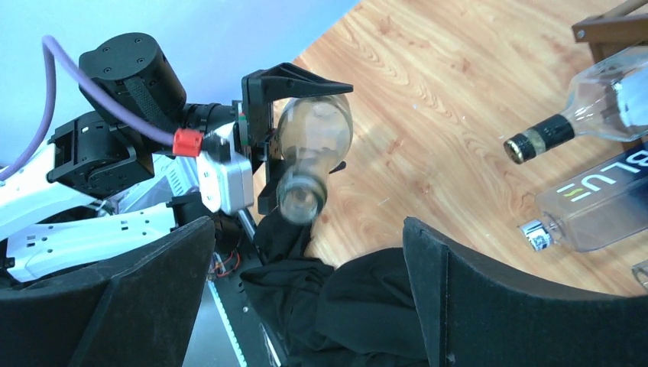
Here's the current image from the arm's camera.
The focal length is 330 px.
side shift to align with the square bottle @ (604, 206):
Right: 29.2 cm
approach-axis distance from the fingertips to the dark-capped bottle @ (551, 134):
16.0 cm
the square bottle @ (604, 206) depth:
32.9 cm
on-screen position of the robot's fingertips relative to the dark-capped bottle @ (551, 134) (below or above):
Below
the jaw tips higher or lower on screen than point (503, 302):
Higher
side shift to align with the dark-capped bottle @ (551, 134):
Right: 23.0 cm
